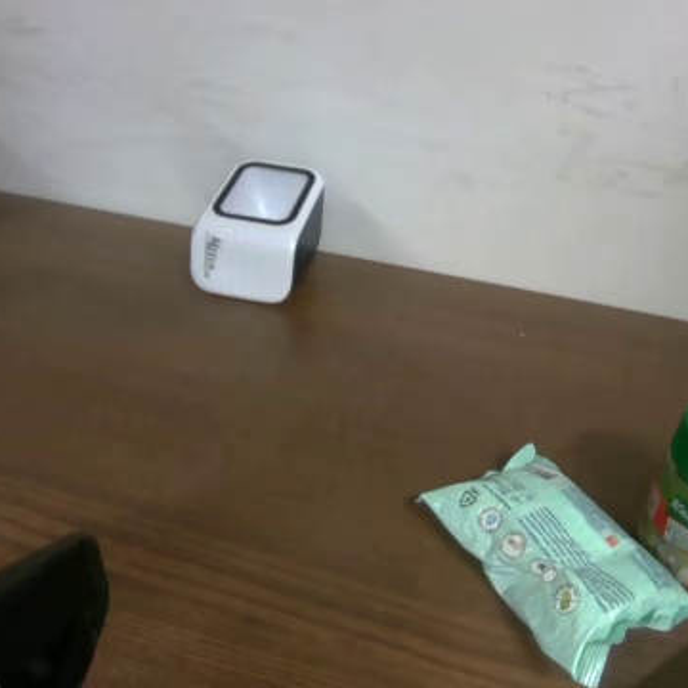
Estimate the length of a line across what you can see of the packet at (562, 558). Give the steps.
Real span ≈ 6.3 cm
Endpoints: (516, 611), (603, 514)
Apparent span = sqrt((603 - 516)^2 + (611 - 514)^2) = 130 px
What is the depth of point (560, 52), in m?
0.521
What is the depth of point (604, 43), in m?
0.510
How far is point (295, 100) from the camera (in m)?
0.585
